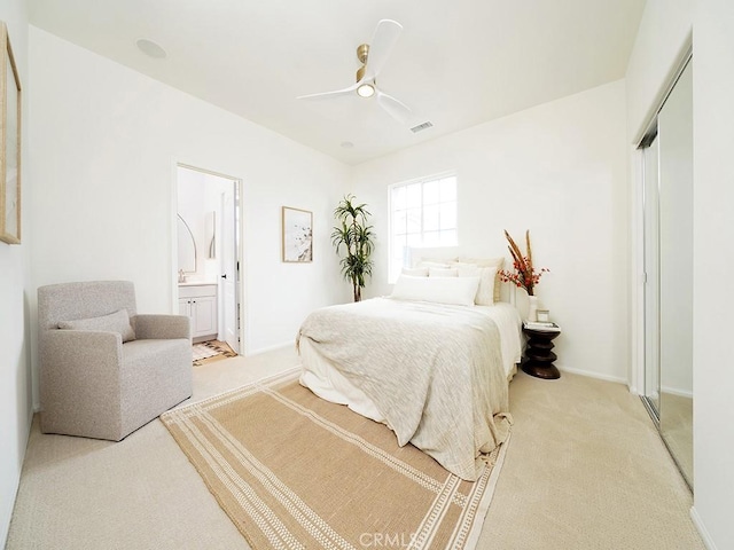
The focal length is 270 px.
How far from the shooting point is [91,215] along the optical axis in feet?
7.33

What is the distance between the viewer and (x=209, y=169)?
2.95 meters

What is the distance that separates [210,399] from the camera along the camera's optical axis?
84.7 inches

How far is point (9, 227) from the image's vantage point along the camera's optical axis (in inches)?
46.8

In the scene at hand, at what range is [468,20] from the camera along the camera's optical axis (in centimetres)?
191

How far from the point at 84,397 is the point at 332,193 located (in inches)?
145

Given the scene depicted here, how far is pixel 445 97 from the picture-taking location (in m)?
2.82

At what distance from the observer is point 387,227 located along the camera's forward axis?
4.24 meters

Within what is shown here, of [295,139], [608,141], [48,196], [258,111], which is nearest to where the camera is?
[48,196]

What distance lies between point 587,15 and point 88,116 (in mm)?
3939

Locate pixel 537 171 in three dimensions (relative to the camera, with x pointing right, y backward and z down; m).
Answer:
(1.90, -2.96, -1.16)

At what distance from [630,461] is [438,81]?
126 inches

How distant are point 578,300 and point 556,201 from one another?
1.08 metres

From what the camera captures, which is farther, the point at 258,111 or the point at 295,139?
the point at 295,139

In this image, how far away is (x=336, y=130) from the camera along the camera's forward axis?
11.5 feet

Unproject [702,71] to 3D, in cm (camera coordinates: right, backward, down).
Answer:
(135, -107, -82)

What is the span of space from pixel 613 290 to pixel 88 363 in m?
4.22

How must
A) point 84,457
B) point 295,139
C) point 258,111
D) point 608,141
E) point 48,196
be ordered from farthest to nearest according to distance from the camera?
1. point 295,139
2. point 258,111
3. point 608,141
4. point 48,196
5. point 84,457

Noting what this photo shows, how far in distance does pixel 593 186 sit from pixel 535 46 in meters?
1.42

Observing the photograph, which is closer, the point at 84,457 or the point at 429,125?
the point at 84,457

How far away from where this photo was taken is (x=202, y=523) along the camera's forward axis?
44.2 inches

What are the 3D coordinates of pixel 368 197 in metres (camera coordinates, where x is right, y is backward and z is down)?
(0.03, -4.48, -1.30)

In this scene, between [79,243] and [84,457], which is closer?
[84,457]
